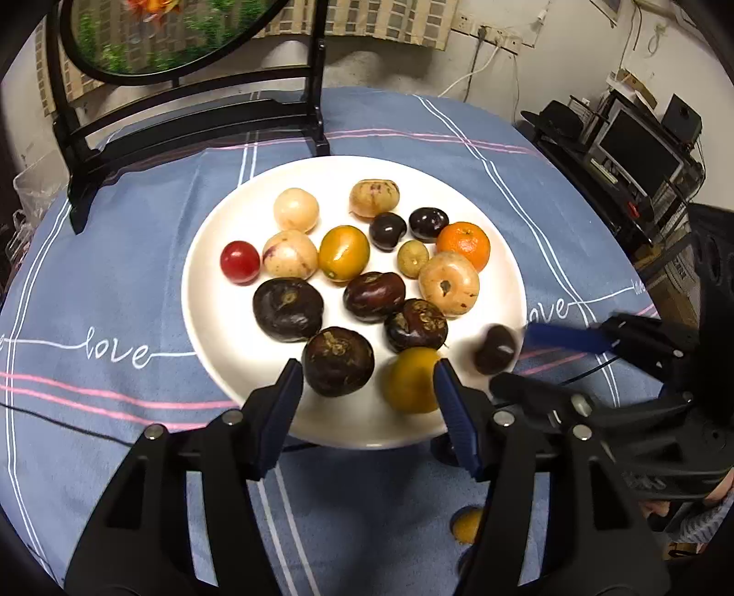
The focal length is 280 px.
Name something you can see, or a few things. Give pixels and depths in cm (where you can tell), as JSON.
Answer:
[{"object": "round table", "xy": [482, 151], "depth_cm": 35.9}, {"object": "blue cloth", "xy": [114, 284]}, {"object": "black framed stand", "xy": [193, 133], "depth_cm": 26.4}]

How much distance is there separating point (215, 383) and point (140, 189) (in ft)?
0.88

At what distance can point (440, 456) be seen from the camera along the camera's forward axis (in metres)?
0.16

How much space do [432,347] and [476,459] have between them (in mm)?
110

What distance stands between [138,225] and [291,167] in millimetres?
175

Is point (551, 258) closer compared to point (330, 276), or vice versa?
point (330, 276)

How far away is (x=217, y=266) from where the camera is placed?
0.621ft

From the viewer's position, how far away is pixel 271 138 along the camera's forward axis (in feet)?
1.09

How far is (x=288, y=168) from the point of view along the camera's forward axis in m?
0.24

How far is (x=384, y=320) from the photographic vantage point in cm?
19.6

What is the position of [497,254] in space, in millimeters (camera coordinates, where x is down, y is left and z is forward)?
(-32, -114, 225)

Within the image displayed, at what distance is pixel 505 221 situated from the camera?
0.28 meters

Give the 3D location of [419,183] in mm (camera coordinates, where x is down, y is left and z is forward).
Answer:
(-106, -53, 261)

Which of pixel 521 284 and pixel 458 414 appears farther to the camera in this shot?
pixel 521 284

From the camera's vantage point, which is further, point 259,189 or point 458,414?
point 259,189

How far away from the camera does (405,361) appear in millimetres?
150

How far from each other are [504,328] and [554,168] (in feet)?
1.51

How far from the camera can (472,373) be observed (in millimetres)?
174
